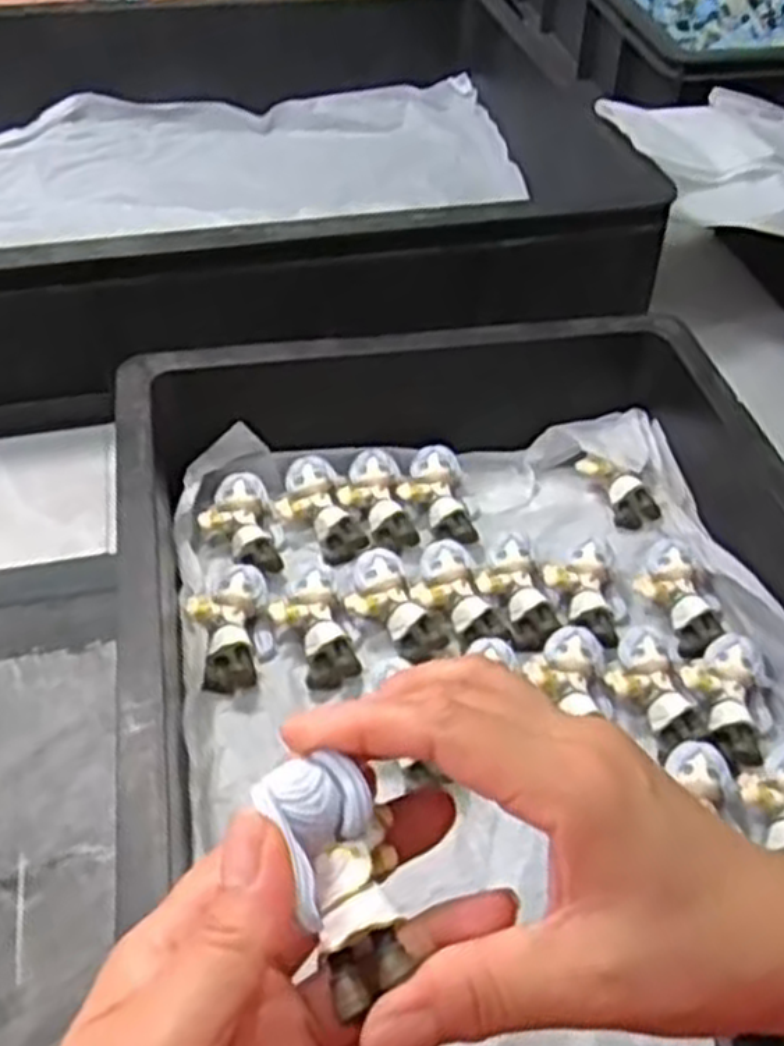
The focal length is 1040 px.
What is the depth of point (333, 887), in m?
0.252
